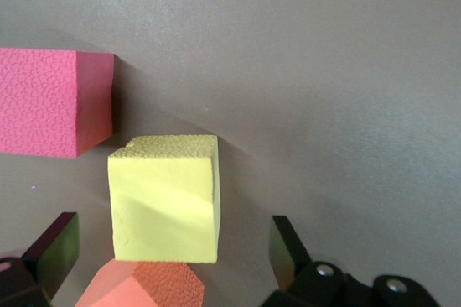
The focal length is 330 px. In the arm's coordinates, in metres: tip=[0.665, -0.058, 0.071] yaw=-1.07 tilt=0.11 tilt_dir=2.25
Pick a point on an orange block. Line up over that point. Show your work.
Orange block: at (124, 283)
Where the gripper would land: (180, 217)
Error right in the picture ~ -0.036 m
Error up in the picture ~ -0.044 m
Picture right, in the arm's axes = (cos(yaw), sin(yaw)) = (cos(-1.07), sin(-1.07)) = (0.480, -0.877)
Picture up, in the arm's axes = (-sin(yaw), cos(yaw)) = (0.877, 0.480)
Move = error right * picture right + error up * picture up = -0.036 * (0.480, -0.877) + (-0.044) * (0.877, 0.480) = (-0.056, 0.010) m
Target = tip + move = (0.665, -0.058) + (-0.056, 0.010) = (0.609, -0.048) m
Distance to move = sqrt((-0.056)**2 + 0.010**2) = 0.057 m
Lined up to begin with (within 0.02 m)? 0.057 >= 0.02, so no
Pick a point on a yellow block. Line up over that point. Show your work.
Yellow block: at (163, 177)
Where the gripper would land: (180, 217)
Error right in the picture ~ -0.009 m
Error up in the picture ~ 0.023 m
Picture right, in the arm's axes = (cos(yaw), sin(yaw)) = (cos(-1.07), sin(-1.07)) = (0.480, -0.877)
Picture up, in the arm's axes = (-sin(yaw), cos(yaw)) = (0.877, 0.480)
Move = error right * picture right + error up * picture up = -0.009 * (0.480, -0.877) + 0.023 * (0.877, 0.480) = (0.016, 0.019) m
Target = tip + move = (0.665, -0.058) + (0.016, 0.019) = (0.681, -0.039) m
Distance to move = sqrt(0.016**2 + 0.019**2) = 0.025 m
Lined up to begin with (within 0.02 m)? 0.025 >= 0.02, so no
